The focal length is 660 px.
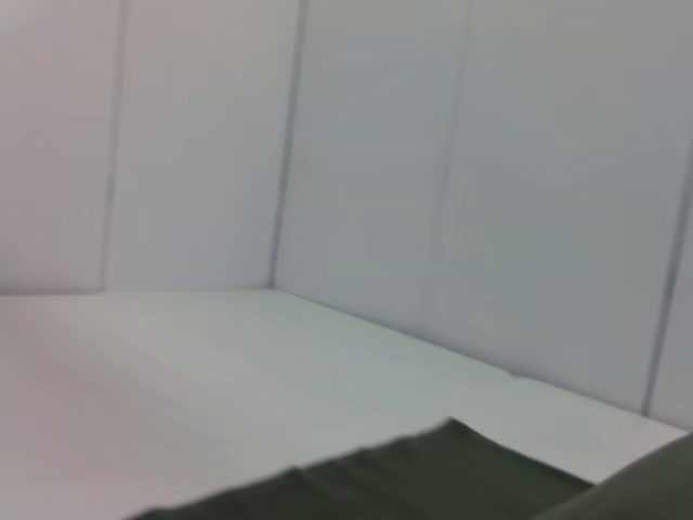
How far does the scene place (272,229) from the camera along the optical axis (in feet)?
4.535

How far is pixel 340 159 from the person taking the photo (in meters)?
1.287

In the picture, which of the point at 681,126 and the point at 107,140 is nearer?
the point at 681,126

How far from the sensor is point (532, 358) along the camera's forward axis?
102.2cm

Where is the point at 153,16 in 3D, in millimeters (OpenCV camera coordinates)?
(-308, -410, 1104)

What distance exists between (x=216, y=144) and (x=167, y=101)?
125 mm

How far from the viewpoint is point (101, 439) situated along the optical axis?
56.9 cm

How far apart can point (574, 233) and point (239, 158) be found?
0.641 meters

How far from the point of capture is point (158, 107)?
1.140m

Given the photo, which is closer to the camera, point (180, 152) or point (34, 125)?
point (34, 125)

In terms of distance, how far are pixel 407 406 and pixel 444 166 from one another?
49.5 cm

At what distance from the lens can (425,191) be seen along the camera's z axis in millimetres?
1159

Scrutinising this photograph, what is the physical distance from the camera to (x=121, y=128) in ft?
3.608

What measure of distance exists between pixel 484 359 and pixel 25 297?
0.728m

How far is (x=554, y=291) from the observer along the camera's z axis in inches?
39.28

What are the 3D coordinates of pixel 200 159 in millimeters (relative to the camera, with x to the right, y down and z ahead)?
(-255, -193, 1220)

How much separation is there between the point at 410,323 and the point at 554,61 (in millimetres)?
490

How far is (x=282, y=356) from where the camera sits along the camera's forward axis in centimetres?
91.2

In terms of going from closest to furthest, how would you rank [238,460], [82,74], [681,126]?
[238,460] → [681,126] → [82,74]

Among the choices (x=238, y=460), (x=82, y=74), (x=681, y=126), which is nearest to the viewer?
(x=238, y=460)

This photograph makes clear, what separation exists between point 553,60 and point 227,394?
69.1 cm

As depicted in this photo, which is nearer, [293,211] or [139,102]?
[139,102]

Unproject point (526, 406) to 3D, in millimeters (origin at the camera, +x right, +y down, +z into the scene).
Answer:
(244, 186, 864)
